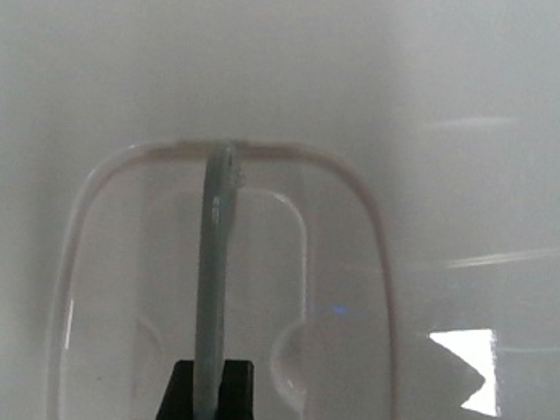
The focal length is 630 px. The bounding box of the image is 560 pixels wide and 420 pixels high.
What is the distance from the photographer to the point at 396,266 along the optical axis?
0.198m

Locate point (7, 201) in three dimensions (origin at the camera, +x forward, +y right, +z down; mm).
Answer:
(189, -84, -3)

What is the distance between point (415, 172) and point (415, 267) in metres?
0.029

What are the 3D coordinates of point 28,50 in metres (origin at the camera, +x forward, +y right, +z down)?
(0.185, -0.077, -0.049)

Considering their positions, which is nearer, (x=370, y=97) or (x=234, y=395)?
(x=234, y=395)

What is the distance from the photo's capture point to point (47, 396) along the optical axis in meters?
0.196

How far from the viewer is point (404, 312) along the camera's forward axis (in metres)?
0.197

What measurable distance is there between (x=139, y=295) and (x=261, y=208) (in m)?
0.049

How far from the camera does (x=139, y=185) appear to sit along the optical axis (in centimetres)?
20.7

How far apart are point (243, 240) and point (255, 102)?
4.6cm

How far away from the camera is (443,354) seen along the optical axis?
0.626ft

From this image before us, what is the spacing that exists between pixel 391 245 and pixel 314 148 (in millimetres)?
39

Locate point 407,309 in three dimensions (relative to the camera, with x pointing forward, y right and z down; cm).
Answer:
(19.7, 3.9, 3.0)

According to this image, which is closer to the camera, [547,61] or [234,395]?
[234,395]

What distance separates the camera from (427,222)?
19.5 cm

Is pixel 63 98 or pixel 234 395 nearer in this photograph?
pixel 234 395

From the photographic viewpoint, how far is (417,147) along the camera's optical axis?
0.194 m

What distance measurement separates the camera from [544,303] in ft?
0.589

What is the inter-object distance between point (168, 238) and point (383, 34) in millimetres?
95

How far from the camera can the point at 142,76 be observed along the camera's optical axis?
19.7 centimetres
